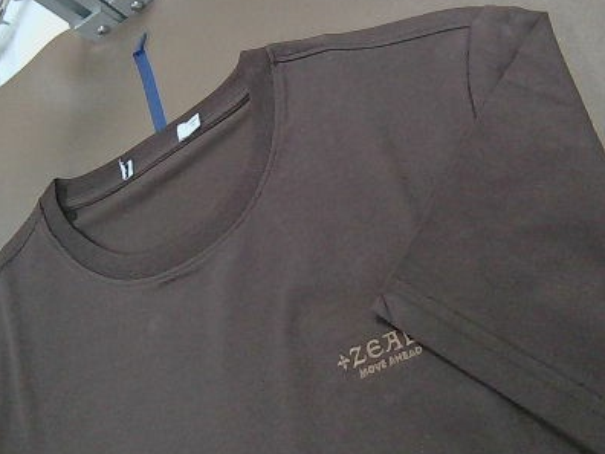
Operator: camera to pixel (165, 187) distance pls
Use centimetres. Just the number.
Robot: 46.6
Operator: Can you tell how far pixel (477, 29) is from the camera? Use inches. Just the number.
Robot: 15.3
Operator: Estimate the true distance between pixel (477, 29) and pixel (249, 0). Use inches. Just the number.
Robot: 6.4
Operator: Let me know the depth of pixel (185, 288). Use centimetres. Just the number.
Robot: 43.6
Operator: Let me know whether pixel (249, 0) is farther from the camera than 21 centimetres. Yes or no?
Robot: Yes
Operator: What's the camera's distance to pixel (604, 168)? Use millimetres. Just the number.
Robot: 339
